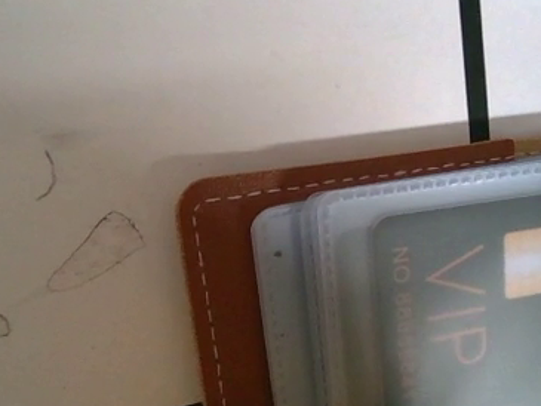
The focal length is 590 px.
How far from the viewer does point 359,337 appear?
3.42 inches

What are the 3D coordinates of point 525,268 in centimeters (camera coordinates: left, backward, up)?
(-4.2, -9.2, -1.1)

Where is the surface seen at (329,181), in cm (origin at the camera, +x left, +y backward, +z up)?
(-0.9, -9.1, 0.3)

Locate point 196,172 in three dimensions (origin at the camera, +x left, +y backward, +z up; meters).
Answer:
(0.011, -0.090, 0.005)

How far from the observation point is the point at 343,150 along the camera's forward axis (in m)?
0.095

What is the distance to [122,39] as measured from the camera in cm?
8.6

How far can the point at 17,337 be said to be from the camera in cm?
8.8

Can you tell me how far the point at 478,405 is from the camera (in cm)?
9.3

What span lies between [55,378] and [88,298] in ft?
0.044

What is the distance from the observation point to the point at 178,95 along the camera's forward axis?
8.9 centimetres

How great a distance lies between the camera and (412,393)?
0.091 metres

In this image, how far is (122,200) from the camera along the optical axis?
89mm

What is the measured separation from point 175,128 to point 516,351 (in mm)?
66

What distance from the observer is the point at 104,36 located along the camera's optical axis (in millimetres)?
86

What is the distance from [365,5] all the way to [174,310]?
0.185 feet

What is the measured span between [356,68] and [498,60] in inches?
1.02

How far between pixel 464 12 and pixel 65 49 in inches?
2.45

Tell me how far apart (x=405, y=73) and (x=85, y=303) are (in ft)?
0.203
